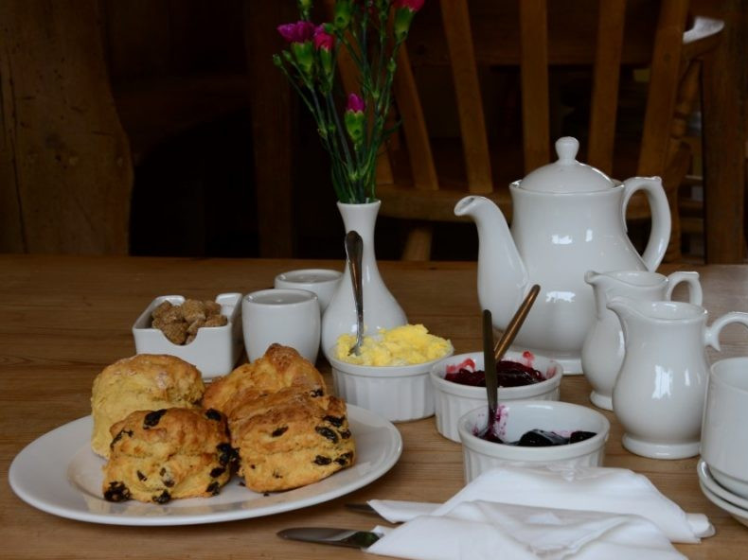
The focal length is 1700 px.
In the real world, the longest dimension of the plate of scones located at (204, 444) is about 9 inches.
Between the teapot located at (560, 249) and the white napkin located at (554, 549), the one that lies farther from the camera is the teapot.
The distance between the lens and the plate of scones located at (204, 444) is 41 inches.
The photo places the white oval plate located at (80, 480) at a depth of 42 inches.
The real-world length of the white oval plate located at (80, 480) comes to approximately 9 inches.
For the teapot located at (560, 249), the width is 6 inches.
